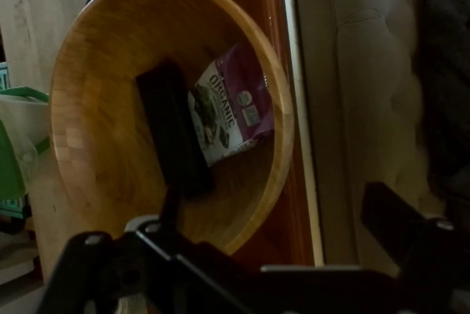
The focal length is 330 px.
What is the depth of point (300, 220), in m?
0.386
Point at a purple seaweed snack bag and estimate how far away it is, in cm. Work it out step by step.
Pixel: (229, 98)
Edge pixels: (212, 62), (247, 148)
Size in the image = sqrt((247 - 212)^2 + (148 - 62)^2) = 93 px
Real size ≈ 8.6 cm
Depth = focal length * real size / size in the image = 330 * 8.6 / 93 = 30.5 cm
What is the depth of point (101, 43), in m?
0.357
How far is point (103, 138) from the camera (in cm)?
39.9
